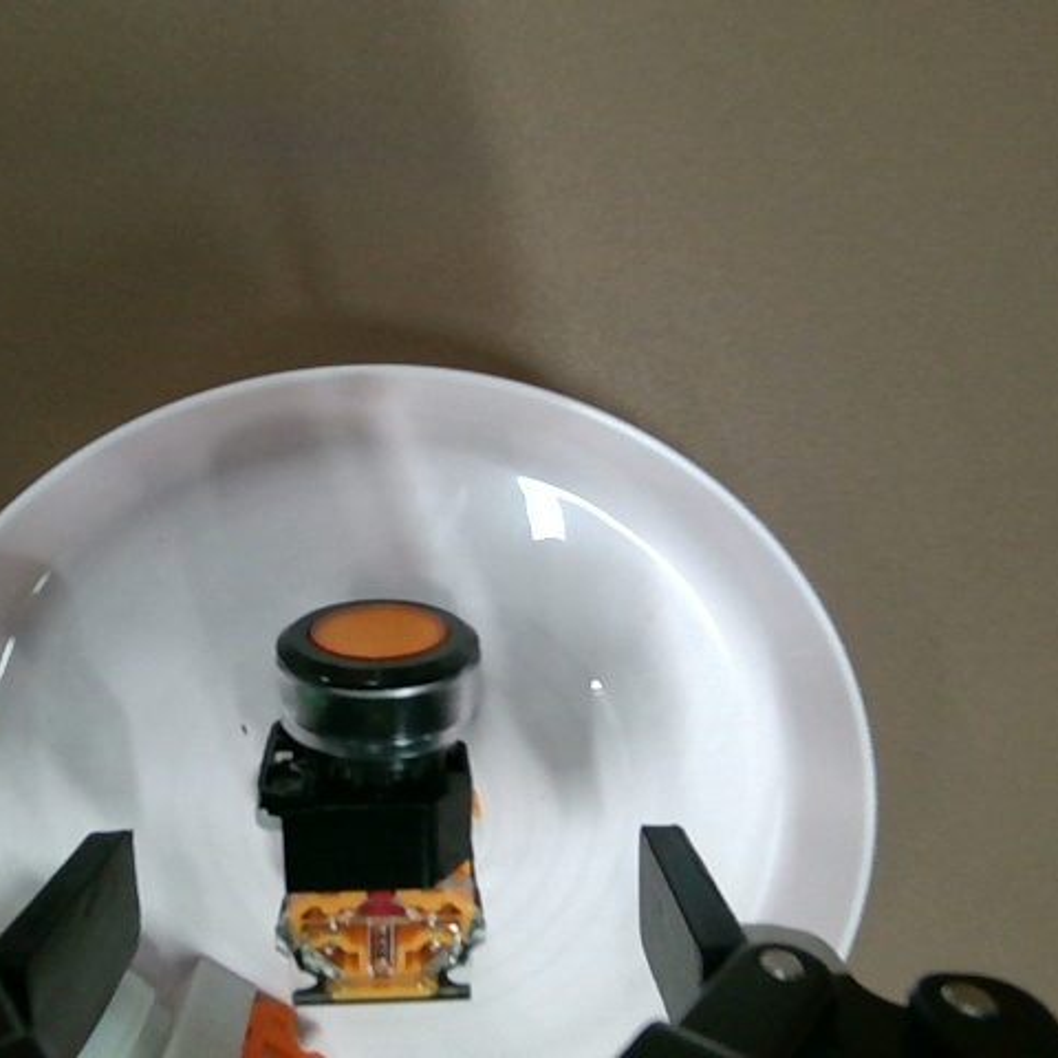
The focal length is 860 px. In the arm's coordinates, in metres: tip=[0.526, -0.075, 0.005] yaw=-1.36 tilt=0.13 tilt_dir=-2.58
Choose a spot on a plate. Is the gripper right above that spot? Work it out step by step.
Plate: pixel (82, 684)
Going straight down, the gripper lands at: (387, 843)
Offset right in the image ~ -0.057 m
Offset up in the image ~ 0.032 m
Image right, in the arm's axes = (cos(yaw), sin(yaw)) = (cos(-1.36), sin(-1.36)) = (0.209, -0.978)
Image up, in the arm's axes = (-sin(yaw), cos(yaw)) = (0.978, 0.209)
Move = offset right * image right + offset up * image up = -0.057 * (0.209, -0.978) + 0.032 * (0.978, 0.209) = (0.019, 0.062) m
Target = tip + move = (0.526, -0.075) + (0.019, 0.062) = (0.545, -0.013) m
Length of the move = sqrt(0.019**2 + 0.062**2) = 0.065 m
Lined up (within 0.02 m)? 0.065 >= 0.02, so no
